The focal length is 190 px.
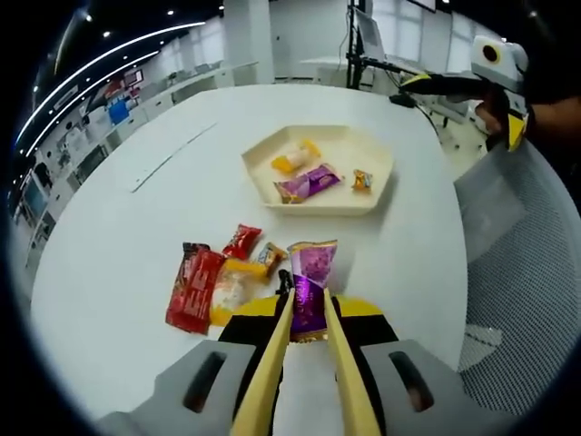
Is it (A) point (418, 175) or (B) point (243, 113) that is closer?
(A) point (418, 175)

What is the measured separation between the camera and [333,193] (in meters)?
0.243

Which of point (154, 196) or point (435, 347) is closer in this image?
point (435, 347)

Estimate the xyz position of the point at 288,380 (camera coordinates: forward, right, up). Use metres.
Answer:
(0.115, -0.014, -0.137)

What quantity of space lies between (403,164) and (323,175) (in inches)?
6.25

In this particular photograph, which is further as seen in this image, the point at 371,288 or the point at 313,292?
the point at 371,288

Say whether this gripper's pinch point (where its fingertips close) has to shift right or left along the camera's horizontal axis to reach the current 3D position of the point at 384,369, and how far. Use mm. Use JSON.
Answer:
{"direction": "right", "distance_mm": 28}

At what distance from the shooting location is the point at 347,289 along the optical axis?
6.65 inches

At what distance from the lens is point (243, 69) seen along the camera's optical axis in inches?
116.53

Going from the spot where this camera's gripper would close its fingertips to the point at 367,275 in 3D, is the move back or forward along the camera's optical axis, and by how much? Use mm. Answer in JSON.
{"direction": "forward", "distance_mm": 52}

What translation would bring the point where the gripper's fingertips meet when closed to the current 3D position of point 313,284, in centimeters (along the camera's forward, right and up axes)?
(0.8, 0.9, 0.0)

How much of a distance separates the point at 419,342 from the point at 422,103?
164.96 inches

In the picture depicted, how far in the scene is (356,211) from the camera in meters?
0.200

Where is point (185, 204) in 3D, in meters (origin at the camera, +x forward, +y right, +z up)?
(0.247, -0.179, 0.016)

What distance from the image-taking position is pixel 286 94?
23.08 inches

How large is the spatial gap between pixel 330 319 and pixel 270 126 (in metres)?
0.410

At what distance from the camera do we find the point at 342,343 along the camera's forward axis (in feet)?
0.195

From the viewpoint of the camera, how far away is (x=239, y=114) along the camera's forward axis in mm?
469

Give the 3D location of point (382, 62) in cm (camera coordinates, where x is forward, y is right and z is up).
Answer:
(52.8, 30.3, 60.0)

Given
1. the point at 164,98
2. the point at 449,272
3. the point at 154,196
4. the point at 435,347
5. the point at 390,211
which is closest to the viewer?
the point at 435,347

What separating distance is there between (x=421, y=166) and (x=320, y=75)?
7.229ft

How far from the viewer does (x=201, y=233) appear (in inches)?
8.40

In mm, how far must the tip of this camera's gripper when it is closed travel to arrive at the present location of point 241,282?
65

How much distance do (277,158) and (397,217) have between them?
18.8 centimetres

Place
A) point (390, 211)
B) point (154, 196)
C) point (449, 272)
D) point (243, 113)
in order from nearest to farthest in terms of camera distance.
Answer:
point (449, 272)
point (390, 211)
point (154, 196)
point (243, 113)

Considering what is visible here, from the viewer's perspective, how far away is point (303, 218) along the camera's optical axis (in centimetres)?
22.5

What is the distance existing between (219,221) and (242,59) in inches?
171.98
